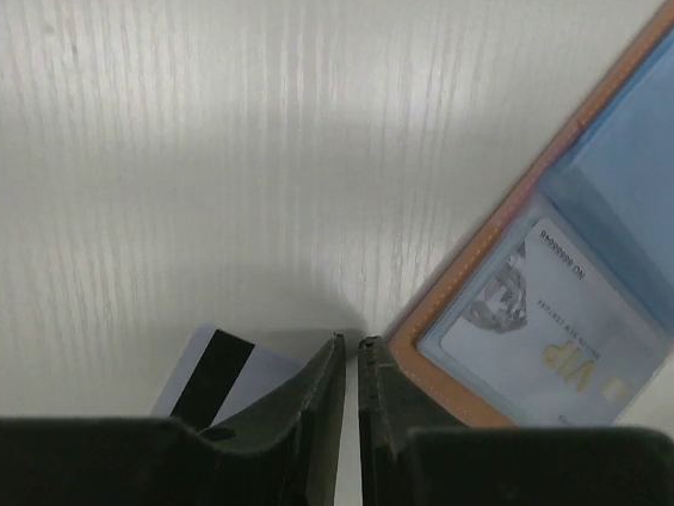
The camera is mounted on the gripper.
<question>How big is the sideways gap from the hand to the card holder seen at x=647, y=167, and which way (metres)?</question>
<answer>Close to 0.097 meters right.</answer>
<question>How far off is the pale VIP card seen at x=551, y=344 from the hand's fingertips (metres)?</question>
<answer>0.071 meters.</answer>
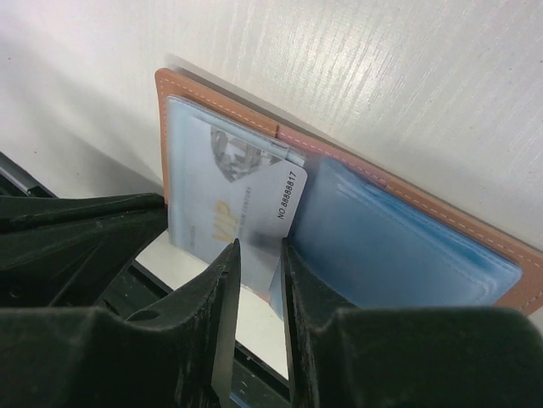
<question>How big is the sideways gap from the hand to the tan-brown leather fold-over card holder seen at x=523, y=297, and which way (metres)?</question>
<answer>Close to 0.083 meters right.</answer>
<question>How far off is the pale credit card from the hand's fingertips (metres)?</question>
<answer>0.028 meters.</answer>
